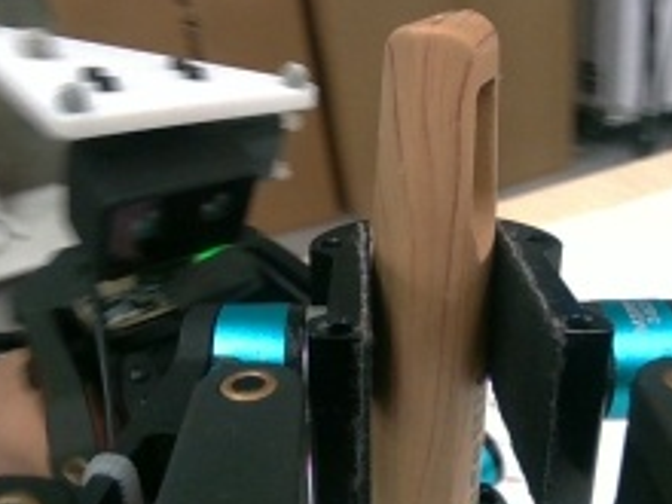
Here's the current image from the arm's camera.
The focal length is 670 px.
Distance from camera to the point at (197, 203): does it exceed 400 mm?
no
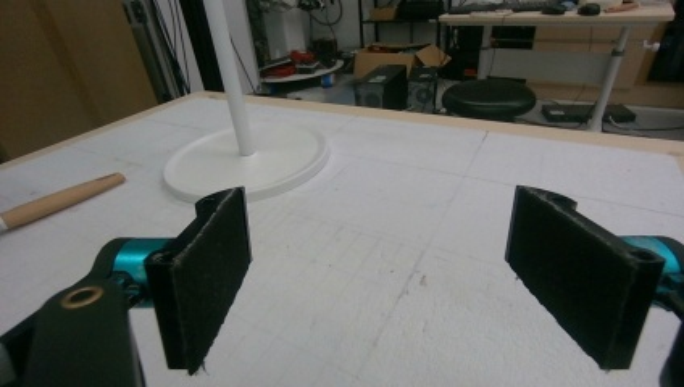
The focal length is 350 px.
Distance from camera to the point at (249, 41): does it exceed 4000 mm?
no
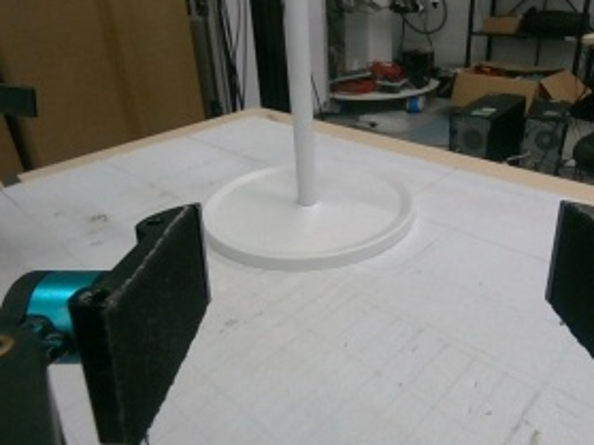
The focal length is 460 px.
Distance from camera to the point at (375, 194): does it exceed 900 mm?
no
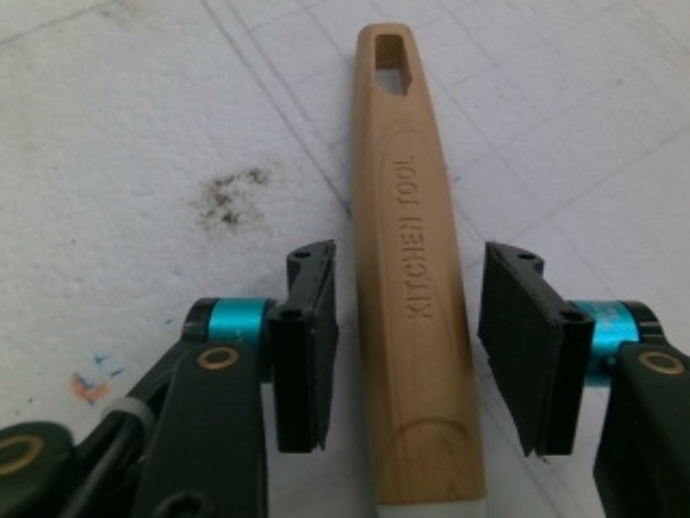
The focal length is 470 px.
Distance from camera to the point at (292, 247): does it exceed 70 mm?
yes
